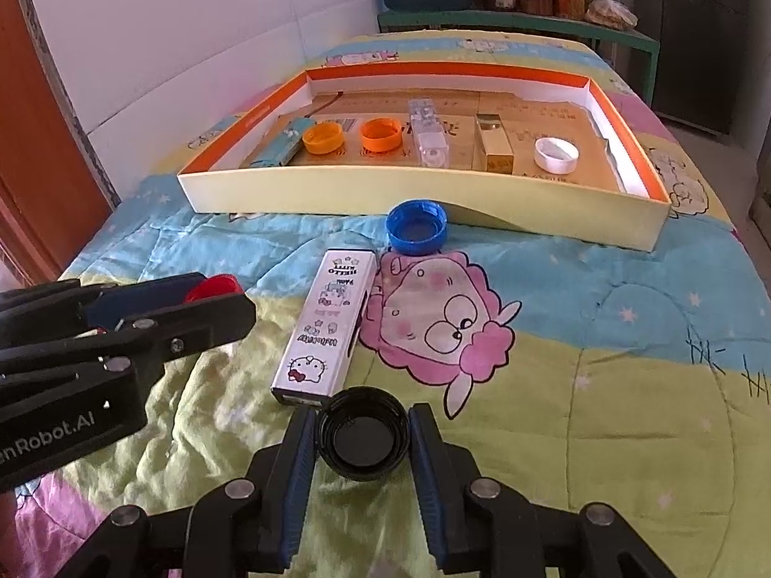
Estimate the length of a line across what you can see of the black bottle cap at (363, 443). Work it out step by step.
Real size ≈ 3.0 cm
Endpoints: (363, 386), (363, 481)
Size in pixels = 481 − 386 = 95 px
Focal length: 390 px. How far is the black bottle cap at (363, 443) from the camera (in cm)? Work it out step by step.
Distance from the camera = focal length × real size ÷ size in pixels = 390 × 3.0 ÷ 95 = 12.3 cm
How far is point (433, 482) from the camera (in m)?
0.083
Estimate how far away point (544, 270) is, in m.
0.169
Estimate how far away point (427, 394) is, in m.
0.141
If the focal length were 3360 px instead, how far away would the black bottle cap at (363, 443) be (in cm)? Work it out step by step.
Distance from the camera = focal length × real size ÷ size in pixels = 3360 × 3.0 ÷ 95 = 106.1 cm
